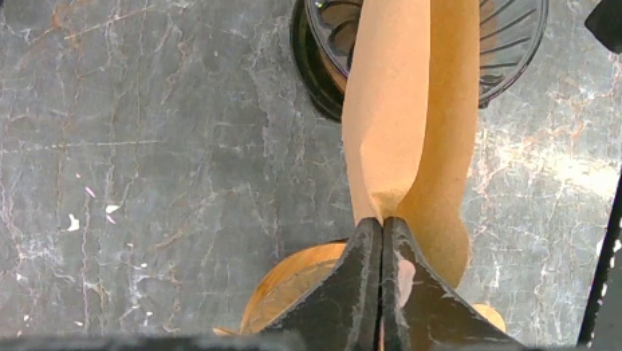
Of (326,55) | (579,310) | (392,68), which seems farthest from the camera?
(579,310)

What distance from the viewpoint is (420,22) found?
0.14 meters

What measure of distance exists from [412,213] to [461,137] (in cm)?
2.4

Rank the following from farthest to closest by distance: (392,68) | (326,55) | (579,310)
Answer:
(579,310) → (326,55) → (392,68)

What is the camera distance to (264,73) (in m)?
0.40

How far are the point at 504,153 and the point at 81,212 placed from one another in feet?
0.94

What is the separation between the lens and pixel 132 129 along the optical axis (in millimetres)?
400

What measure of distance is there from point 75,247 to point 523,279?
300 millimetres

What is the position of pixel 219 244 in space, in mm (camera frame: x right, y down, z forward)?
(-59, 45, 397)

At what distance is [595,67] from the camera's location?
399 mm

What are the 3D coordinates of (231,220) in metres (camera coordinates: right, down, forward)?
(-0.051, 0.030, 0.397)

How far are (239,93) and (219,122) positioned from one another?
0.079ft

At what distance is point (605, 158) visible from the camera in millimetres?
396

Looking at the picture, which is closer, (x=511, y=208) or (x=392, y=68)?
(x=392, y=68)

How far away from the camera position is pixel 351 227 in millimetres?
396

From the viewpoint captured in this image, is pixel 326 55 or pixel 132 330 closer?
pixel 326 55

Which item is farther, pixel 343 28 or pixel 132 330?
pixel 132 330

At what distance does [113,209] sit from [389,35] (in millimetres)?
302

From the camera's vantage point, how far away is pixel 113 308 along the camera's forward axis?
39.6cm

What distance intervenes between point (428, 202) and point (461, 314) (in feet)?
0.20

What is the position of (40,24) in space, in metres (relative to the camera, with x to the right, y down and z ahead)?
(-0.175, -0.099, 0.403)

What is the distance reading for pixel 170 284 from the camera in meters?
0.40

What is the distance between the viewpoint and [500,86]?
9.80 inches
